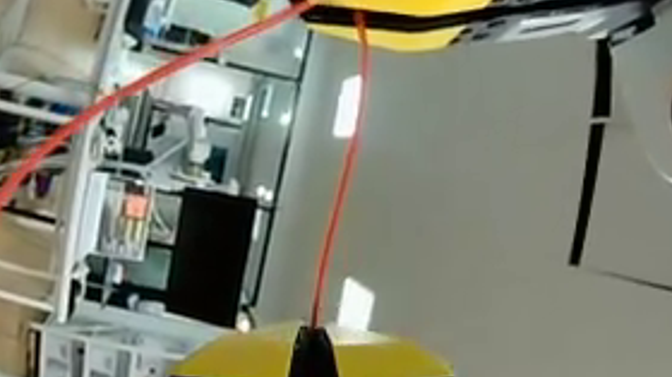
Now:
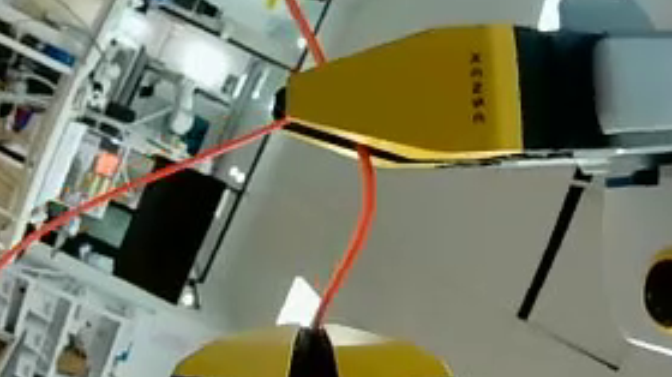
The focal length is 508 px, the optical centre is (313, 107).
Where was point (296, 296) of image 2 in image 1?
[348, 298]
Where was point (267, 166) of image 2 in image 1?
[292, 181]
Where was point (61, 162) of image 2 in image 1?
[91, 213]
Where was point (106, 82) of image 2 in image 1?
[118, 127]
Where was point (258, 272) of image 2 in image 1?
[306, 283]
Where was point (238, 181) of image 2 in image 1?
[268, 199]
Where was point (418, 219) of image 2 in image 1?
[451, 194]
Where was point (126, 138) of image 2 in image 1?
[148, 178]
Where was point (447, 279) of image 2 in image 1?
[492, 246]
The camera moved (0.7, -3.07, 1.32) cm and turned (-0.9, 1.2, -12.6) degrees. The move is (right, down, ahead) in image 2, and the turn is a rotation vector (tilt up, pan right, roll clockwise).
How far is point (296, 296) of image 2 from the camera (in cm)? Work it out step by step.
Match in image 1: (348, 298)
Lens distortion: too large to triangulate
Depth by eye ≈ 389.8 cm
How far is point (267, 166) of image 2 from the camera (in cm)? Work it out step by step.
Match in image 1: (292, 181)
Lens distortion: small
Without the rotation = (292, 181) rotated by (0.9, -1.2, 12.6) degrees = (267, 166)
Shift in x = 267 - 267 = 0 px, too small to triangulate
Depth by eye ≈ 643.7 cm
